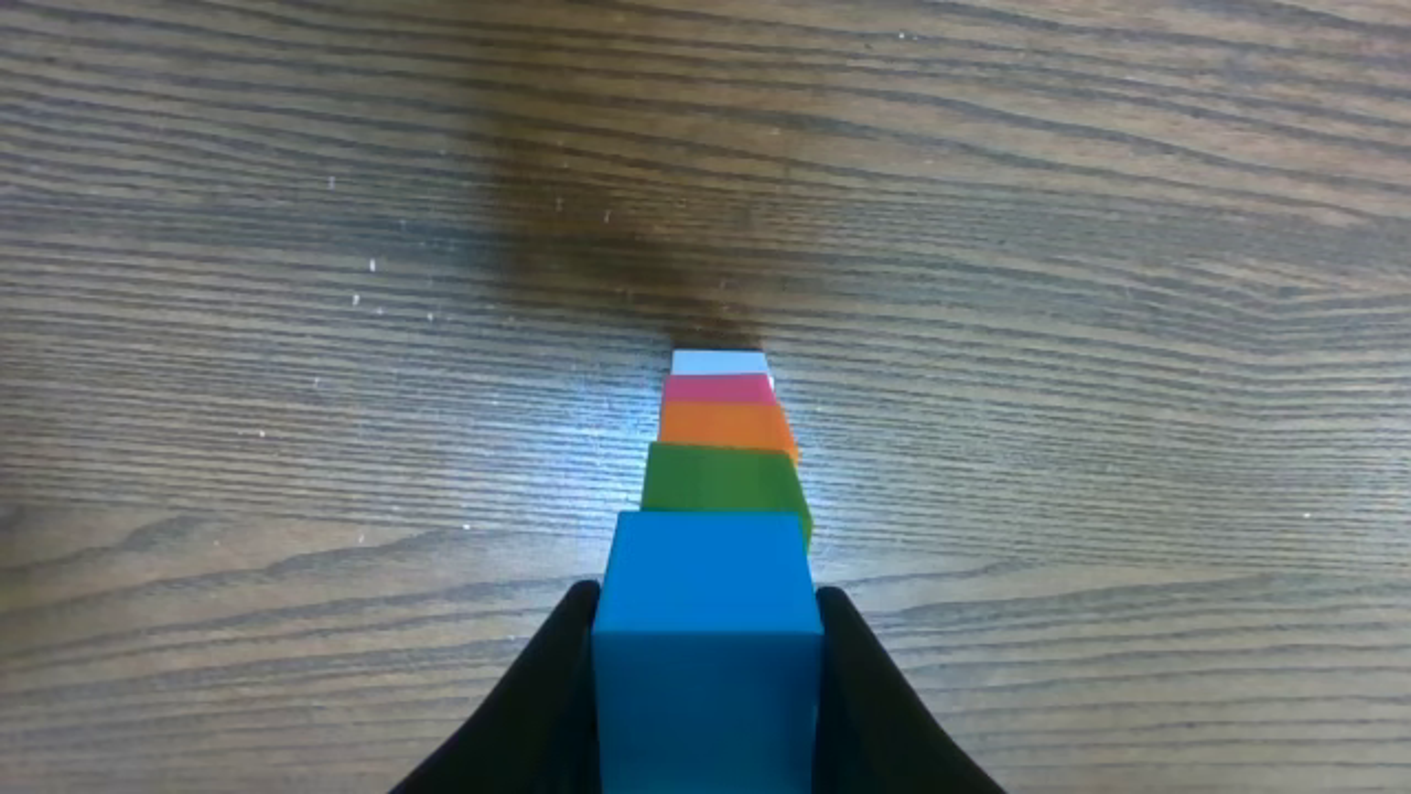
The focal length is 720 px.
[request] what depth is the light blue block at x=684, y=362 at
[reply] 19.2 cm
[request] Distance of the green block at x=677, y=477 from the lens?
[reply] 12.1 cm
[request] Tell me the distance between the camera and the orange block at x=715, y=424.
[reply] 14.5 cm
